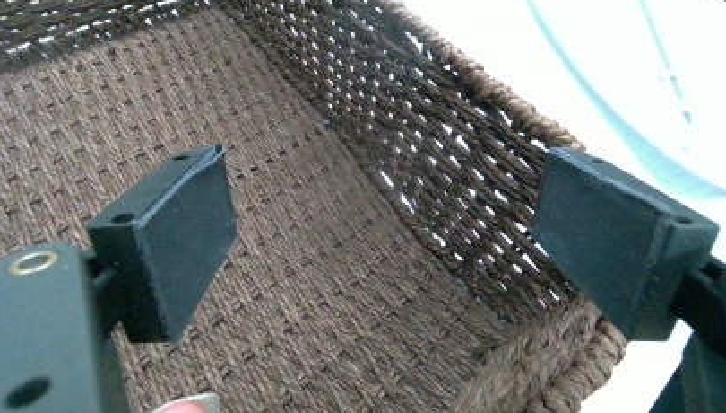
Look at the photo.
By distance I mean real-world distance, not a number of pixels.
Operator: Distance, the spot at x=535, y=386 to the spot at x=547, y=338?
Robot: That's roughly 4.9 cm.
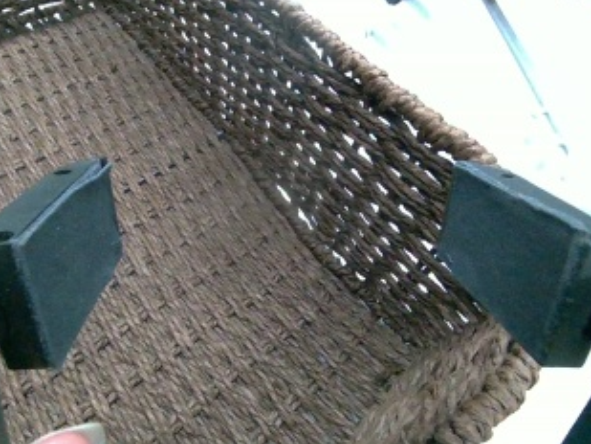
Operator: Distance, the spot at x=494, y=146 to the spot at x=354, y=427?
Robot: That's roughly 24.9 cm.
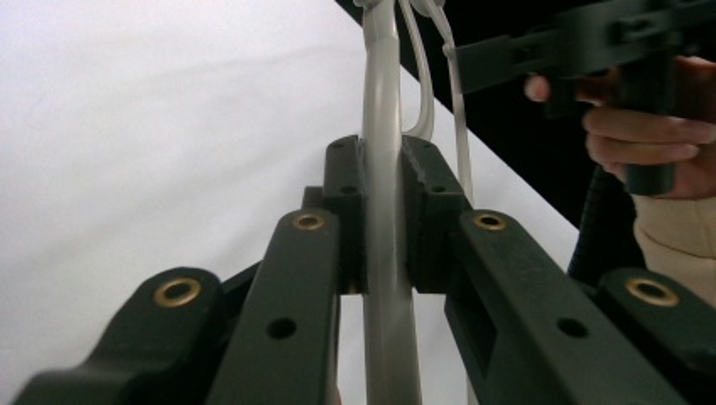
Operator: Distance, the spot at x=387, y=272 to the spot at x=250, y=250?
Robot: That's roughly 17.8 cm.
